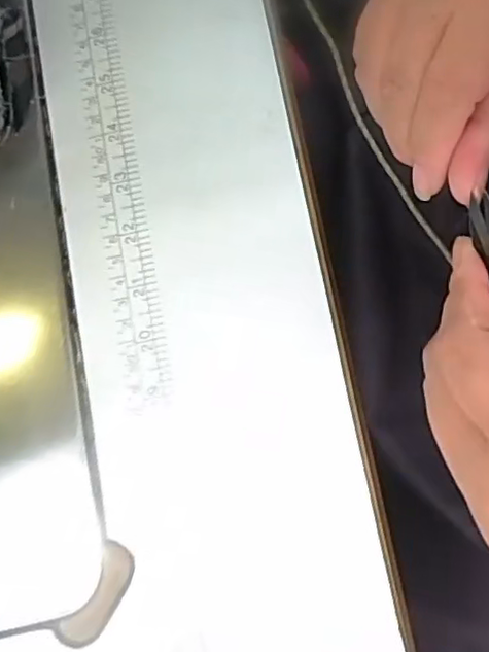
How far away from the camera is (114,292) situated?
31.6 cm

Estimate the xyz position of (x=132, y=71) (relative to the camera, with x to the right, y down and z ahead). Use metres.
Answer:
(-0.058, -0.130, 0.302)

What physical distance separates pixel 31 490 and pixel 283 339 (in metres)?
0.13

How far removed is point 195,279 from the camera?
311mm

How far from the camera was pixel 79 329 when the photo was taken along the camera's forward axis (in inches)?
12.75

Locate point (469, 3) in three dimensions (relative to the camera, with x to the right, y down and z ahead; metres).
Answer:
(0.078, -0.112, 0.185)

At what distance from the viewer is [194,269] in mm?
310

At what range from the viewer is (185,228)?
0.31 metres

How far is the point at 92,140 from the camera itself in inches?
12.20

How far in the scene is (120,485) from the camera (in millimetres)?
325

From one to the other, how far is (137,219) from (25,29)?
0.12 metres

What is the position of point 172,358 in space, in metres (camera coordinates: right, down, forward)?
(-0.031, 0.009, 0.315)

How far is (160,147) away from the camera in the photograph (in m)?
0.30

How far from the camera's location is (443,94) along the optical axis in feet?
0.64

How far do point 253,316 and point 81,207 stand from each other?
0.10 metres
